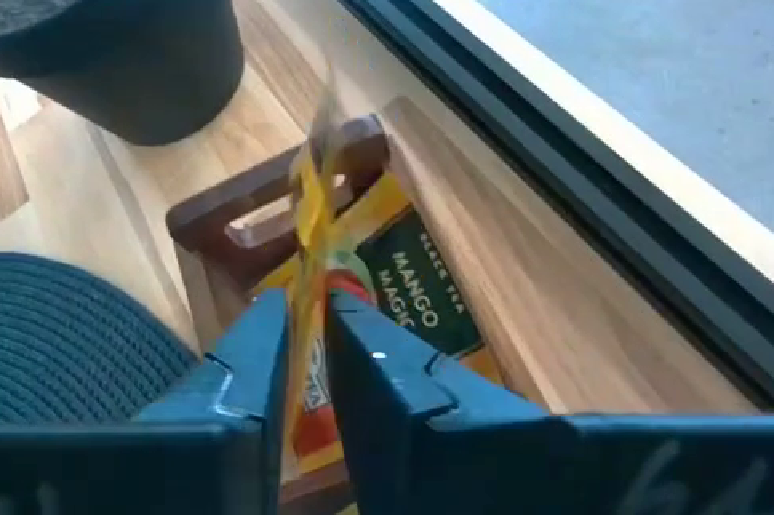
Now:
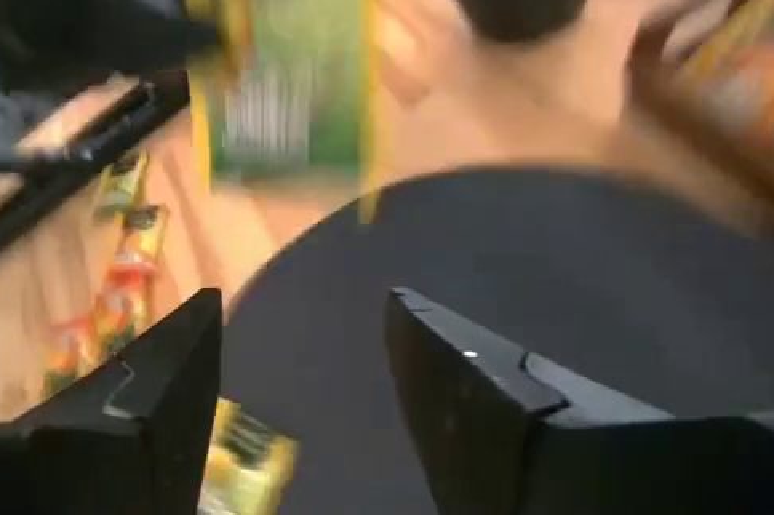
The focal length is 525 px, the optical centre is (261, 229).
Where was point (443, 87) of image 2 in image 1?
[43, 196]
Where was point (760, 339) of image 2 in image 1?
out of view
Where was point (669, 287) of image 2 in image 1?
out of view
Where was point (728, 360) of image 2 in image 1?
out of view
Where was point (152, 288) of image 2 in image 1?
out of view
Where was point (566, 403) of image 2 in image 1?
on the gripper
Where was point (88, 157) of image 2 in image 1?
out of view
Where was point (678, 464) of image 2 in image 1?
on the gripper
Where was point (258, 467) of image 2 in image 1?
out of view
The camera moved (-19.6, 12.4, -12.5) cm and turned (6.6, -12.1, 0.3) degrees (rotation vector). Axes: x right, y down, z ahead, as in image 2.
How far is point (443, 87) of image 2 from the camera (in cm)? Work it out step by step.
In image 1: (43, 196)
Lens distortion: small
Without the rotation = (43, 196) rotated by (-6.6, 12.1, -0.3) degrees = (164, 258)
Disparity in x = 164 - 443 = -279 px
Pixels from centre = 164 - 261 = -97 px
Depth = (focal length · move right - pixels from centre · move ahead) / disparity = (525 · (-19.6) - (-97) · (-12.5)) / (-279) = (-10290 - 1212.5) / (-279) = -11502.5 / (-279) = 41.2 cm
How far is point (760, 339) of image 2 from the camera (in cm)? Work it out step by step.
In image 1: out of view, so can't triangulate
Depth by eye ≈ 24.2 cm
